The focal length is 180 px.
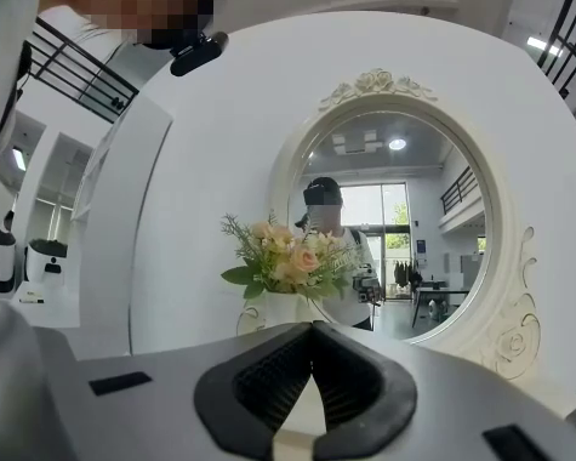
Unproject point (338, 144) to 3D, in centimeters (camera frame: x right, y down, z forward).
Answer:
(12.7, -22.2, 43.5)

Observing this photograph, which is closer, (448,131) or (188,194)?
(448,131)

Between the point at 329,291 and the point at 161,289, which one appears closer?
the point at 329,291

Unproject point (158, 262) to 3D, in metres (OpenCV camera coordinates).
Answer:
(-0.516, 0.125, 0.658)

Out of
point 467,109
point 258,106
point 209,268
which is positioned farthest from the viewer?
point 258,106

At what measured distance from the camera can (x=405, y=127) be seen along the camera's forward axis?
374 millimetres

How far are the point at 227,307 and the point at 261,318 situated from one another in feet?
0.46

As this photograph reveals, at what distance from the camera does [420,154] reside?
0.35 m

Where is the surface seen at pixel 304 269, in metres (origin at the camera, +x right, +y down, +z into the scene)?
(0.022, 0.053, 0.240)

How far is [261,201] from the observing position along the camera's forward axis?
489 millimetres

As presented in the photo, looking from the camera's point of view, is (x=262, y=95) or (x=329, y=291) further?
(x=262, y=95)

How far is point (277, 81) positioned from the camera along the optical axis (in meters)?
0.60

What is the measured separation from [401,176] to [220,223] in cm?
50.9

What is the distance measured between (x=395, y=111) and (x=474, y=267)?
424 mm

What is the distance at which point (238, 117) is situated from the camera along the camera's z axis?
2.088ft

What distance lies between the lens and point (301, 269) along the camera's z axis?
0.24m

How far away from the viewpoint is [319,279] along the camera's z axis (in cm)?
27.2

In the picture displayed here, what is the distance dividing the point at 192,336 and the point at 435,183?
0.80m

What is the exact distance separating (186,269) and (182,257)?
47 mm

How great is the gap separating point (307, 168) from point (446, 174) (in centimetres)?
34.3

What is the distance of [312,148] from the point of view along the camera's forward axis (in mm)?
443

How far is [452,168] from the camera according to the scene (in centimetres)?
31.1

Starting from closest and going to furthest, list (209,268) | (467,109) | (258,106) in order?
(467,109), (209,268), (258,106)
